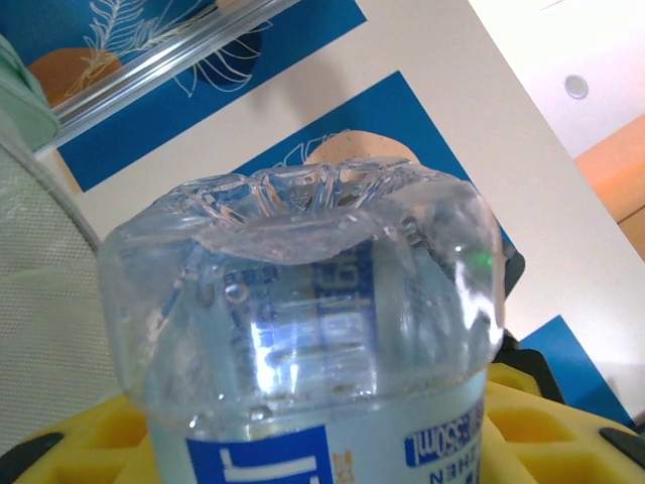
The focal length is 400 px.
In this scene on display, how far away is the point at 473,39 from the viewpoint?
2.436ft

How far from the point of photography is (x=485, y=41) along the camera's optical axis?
743 mm

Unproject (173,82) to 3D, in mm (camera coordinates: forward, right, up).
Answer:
(728, -276, 294)

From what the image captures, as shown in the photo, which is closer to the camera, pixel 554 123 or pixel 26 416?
pixel 26 416

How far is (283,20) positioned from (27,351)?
0.68 m

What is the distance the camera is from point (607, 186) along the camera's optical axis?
0.88m

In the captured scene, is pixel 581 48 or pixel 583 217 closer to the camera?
pixel 583 217

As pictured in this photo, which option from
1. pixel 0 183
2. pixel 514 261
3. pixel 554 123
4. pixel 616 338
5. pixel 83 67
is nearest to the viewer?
pixel 514 261

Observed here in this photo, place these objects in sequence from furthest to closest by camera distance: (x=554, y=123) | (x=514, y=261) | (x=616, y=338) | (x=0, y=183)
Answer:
(x=554, y=123) → (x=616, y=338) → (x=0, y=183) → (x=514, y=261)

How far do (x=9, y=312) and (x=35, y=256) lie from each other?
0.141 feet

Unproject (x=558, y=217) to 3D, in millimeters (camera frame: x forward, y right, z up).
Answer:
(728, 437, 45)

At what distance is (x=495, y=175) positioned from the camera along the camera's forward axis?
73.1 cm

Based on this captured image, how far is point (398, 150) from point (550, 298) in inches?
15.30

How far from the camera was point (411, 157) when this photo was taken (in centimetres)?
73.0

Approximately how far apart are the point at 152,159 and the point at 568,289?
2.621ft

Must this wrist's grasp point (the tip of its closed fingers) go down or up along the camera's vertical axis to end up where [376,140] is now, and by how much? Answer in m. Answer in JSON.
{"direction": "up", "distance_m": 0.220}

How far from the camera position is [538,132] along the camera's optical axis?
0.74 metres

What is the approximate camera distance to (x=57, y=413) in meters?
0.25

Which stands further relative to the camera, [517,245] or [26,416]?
[517,245]

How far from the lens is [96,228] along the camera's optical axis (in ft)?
2.34

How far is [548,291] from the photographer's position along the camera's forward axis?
72.0cm

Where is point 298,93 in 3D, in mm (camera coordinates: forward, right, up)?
(732, -45, 274)

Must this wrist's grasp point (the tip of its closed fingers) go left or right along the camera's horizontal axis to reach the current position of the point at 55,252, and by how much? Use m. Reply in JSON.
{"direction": "left", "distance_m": 0.205}

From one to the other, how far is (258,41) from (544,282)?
0.69 m

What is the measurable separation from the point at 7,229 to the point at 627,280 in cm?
91.0

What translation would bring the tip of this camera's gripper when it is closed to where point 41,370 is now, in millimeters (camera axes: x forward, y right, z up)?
(179, -197, -55)

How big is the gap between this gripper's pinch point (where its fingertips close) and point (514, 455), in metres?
0.04
